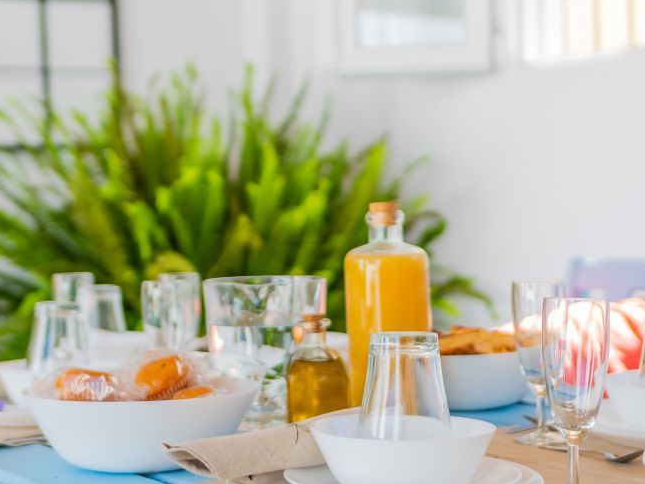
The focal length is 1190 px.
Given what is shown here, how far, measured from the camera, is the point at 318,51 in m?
3.96

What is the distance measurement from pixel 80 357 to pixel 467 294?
2.16m

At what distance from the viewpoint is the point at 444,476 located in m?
0.94

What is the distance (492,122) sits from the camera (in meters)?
3.44

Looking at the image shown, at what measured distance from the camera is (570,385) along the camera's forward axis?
945mm

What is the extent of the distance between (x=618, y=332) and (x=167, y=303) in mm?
662

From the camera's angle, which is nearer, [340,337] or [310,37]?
[340,337]

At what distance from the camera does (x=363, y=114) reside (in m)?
3.92

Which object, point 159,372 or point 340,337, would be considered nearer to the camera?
point 159,372

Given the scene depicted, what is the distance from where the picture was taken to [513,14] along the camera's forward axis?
3366 millimetres

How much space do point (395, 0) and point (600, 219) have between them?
2.97 ft

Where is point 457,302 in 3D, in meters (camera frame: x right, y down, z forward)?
(0.42, 0.19, 3.69)

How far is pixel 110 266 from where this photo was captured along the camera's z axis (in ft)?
11.2

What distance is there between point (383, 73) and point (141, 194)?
81 centimetres

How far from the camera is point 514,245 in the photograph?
3.40 metres

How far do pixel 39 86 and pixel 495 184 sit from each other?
1.51 metres

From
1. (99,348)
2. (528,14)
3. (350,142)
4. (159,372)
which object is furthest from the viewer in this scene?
(350,142)

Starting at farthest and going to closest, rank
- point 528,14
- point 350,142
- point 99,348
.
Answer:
point 350,142, point 528,14, point 99,348

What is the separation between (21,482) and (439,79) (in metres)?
2.62

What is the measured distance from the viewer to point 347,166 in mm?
3688

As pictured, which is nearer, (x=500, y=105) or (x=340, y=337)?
(x=340, y=337)

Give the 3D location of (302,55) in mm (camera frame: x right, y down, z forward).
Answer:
(-70, -655, 4171)

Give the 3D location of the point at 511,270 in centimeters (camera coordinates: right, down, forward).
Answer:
(54, 8, 341)
